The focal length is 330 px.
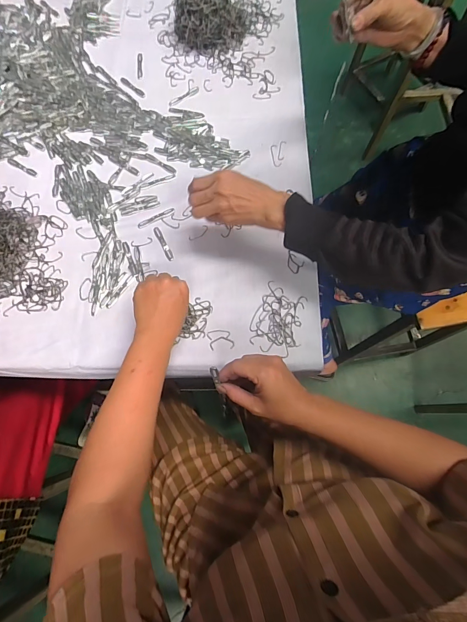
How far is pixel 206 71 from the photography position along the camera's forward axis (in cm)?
68.3

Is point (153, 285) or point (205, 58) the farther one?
point (205, 58)

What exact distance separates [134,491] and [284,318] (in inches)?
12.23

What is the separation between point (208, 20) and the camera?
647 millimetres

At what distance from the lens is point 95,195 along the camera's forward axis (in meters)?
0.585

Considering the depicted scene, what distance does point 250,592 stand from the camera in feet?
0.861

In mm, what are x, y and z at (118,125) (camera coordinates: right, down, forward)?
(-224, -360, 637)

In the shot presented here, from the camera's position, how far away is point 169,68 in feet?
2.246

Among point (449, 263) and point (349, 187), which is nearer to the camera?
point (449, 263)

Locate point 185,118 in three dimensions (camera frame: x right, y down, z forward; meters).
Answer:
(-0.093, -0.376, 0.640)

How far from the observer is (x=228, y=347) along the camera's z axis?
50.9cm

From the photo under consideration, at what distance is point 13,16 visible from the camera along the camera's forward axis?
0.719 meters

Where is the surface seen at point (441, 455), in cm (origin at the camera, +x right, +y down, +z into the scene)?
(23.0, 16.0, 36.3)

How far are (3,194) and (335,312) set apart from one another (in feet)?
3.274

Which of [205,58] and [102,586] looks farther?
[205,58]

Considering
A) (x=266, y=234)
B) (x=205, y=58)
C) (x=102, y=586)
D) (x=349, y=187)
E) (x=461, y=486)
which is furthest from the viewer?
(x=349, y=187)

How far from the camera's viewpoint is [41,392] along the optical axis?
0.662 m

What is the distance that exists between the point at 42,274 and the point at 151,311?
0.241 m

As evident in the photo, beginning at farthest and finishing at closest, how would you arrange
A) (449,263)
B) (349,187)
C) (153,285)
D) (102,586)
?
(349,187)
(153,285)
(449,263)
(102,586)

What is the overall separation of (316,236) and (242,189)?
0.390ft

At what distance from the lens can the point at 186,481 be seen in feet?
1.714

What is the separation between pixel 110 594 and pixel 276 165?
2.073 feet

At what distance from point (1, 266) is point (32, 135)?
0.274 metres
